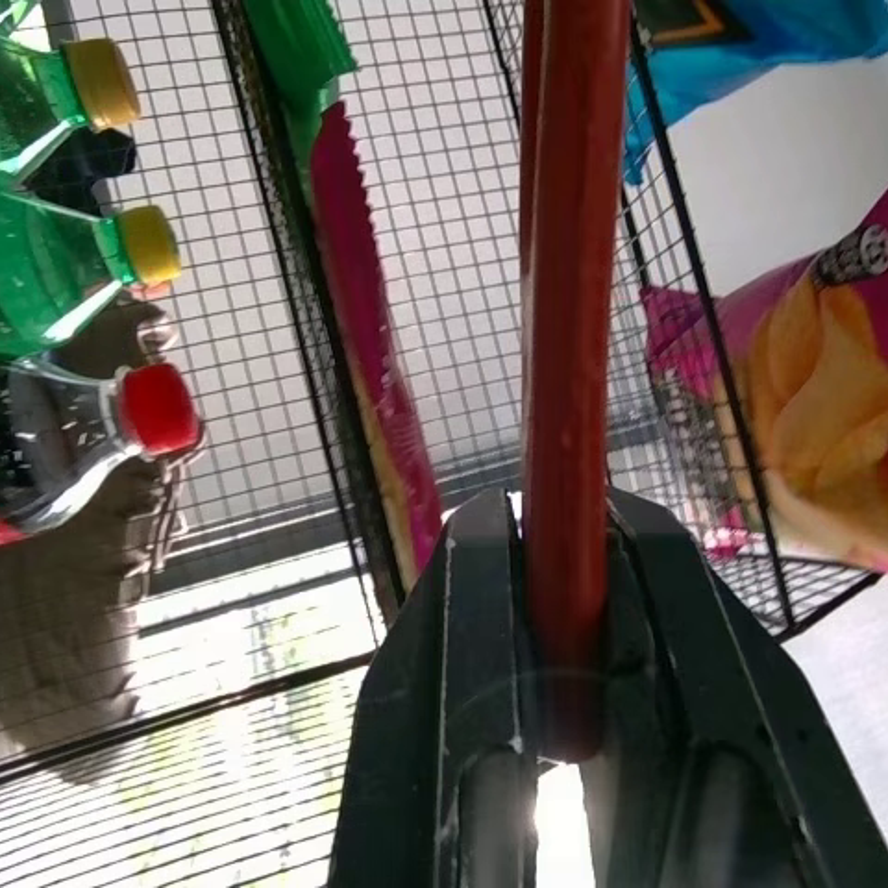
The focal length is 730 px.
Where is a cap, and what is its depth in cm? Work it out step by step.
Pixel: (97, 63)
Edge pixels: (78, 90), (128, 71)
Apparent size = √((128 - 78)² + (90 - 71)²) = 53 px
Real size ≈ 1.9 cm
Depth = focal length · real size / apparent size = 730 · 1.9 / 53 = 26.2 cm
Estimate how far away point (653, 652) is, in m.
0.067
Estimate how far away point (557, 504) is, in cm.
6.6
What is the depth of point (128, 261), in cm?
27.5
